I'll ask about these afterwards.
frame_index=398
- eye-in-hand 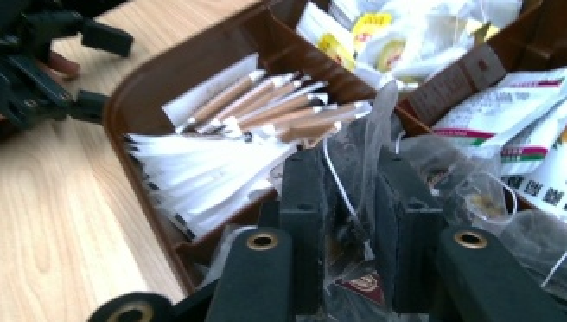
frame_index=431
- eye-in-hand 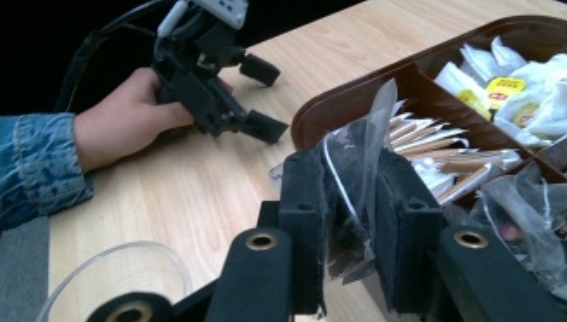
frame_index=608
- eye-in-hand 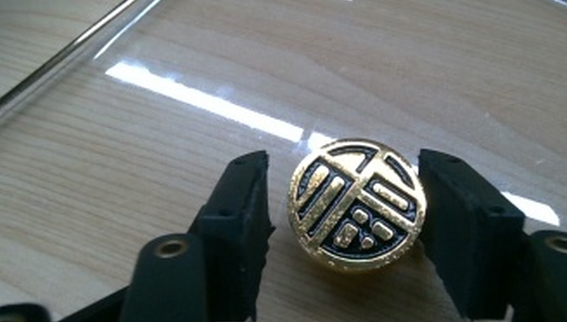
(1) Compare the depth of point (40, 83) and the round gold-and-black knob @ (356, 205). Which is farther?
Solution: point (40, 83)
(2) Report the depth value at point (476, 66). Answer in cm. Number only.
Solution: 13.4
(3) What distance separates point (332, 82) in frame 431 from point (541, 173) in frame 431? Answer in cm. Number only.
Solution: 23.3
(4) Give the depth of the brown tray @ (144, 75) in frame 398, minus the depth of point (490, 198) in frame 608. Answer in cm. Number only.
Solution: 16.6
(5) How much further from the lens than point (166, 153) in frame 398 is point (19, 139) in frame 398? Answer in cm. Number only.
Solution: 11.8
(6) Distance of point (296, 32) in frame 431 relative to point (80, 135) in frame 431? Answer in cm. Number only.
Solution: 29.5
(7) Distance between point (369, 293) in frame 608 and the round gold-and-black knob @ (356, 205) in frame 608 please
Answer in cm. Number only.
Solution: 4.1
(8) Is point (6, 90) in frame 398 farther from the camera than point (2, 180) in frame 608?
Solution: yes
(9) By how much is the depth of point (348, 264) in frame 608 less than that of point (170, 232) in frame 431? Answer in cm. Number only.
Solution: 23.1
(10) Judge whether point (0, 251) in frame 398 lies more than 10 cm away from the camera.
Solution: yes
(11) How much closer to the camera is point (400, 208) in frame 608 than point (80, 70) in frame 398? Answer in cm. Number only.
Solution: 28.6
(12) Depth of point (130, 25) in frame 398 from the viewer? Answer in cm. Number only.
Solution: 39.6
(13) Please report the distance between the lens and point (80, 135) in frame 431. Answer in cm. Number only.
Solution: 33.5
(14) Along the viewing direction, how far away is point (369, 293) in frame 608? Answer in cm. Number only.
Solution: 10.9
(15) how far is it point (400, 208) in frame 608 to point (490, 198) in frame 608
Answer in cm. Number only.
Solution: 1.9
